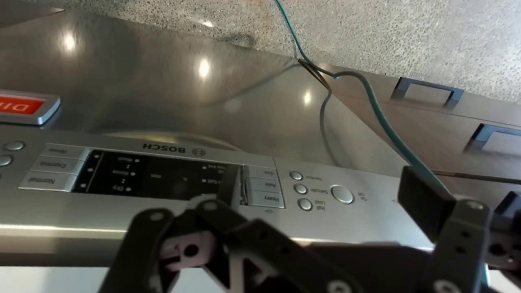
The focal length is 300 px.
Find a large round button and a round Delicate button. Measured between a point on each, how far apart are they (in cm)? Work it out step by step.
Large round button: pixel (340, 192), depth ≈ 26.8 cm
Round Delicate button: pixel (295, 175), depth ≈ 27.0 cm
Gap in the image plane ≈ 4.3 cm
Depth gap = 27.0 − 26.8 = 0.2 cm
Distance = √(gap in the image plane² + depth gap²) = √(4.3² + 0.2²) = 4.3 cm
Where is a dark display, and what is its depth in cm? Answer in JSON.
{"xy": [118, 173], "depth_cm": 21.7}
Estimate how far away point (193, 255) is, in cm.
11.5
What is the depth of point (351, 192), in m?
0.273
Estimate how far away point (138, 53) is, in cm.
56.5
